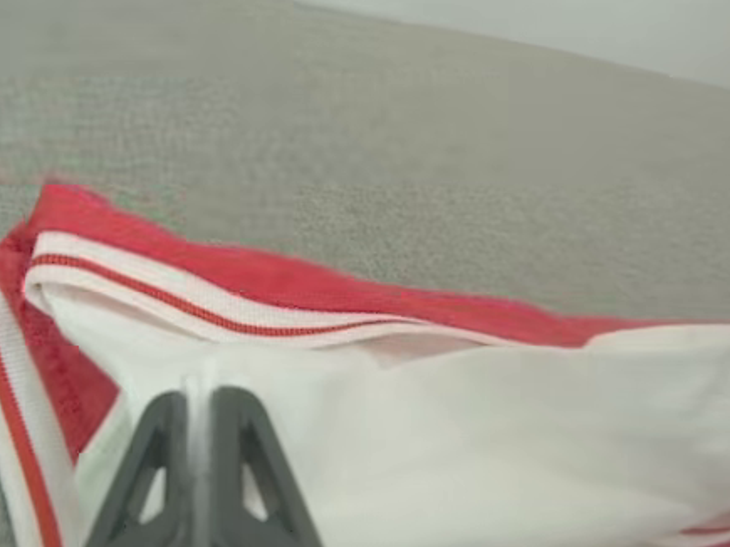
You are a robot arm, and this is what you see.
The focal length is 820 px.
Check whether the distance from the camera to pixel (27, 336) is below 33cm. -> Yes.
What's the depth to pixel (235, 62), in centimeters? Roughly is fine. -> It's 31cm away.
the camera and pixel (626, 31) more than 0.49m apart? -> Yes.
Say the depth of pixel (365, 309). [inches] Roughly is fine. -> 8in from the camera.
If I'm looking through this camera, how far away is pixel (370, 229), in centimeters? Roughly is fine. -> 25cm.
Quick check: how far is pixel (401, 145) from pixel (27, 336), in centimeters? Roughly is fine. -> Around 17cm.
